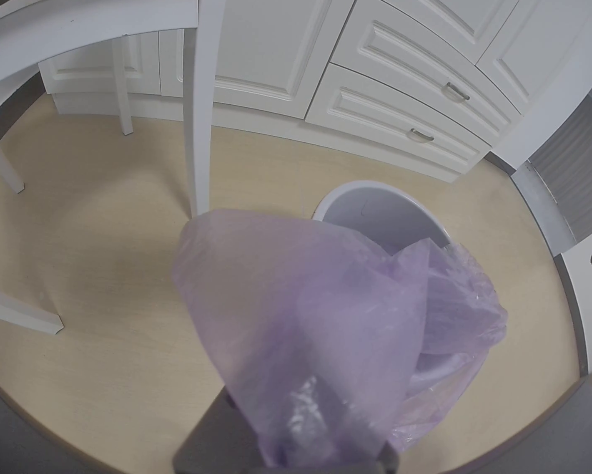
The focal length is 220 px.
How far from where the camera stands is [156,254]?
0.353 m

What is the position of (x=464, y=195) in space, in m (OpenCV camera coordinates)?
(0.842, -0.190, 0.907)

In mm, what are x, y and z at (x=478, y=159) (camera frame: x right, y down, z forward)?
(796, -314, 734)

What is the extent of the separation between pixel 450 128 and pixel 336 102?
0.430 metres

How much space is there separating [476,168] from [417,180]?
3.141ft

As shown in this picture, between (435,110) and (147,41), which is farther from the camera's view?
(435,110)

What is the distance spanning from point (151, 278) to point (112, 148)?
37.1cm

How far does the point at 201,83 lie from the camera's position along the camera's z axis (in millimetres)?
167

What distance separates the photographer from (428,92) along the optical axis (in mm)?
482

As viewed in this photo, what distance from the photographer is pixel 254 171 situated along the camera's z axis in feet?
1.726

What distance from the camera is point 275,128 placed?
0.590 meters

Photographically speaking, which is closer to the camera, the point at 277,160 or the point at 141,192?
the point at 141,192

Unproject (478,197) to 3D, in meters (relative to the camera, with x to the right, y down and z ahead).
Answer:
(1.016, -0.192, 0.975)

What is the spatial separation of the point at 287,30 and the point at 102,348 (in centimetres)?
70.2

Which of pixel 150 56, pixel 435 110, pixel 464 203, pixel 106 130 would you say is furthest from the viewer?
pixel 464 203

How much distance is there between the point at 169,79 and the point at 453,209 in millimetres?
1089

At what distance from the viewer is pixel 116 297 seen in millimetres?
295

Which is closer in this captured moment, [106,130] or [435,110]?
[106,130]

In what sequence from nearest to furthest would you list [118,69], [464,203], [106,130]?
1. [118,69]
2. [106,130]
3. [464,203]

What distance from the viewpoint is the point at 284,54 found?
0.393 meters

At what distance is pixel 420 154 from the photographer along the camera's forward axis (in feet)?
2.308

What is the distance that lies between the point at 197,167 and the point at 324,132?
0.475 m

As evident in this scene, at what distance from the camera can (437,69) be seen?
1.357 ft
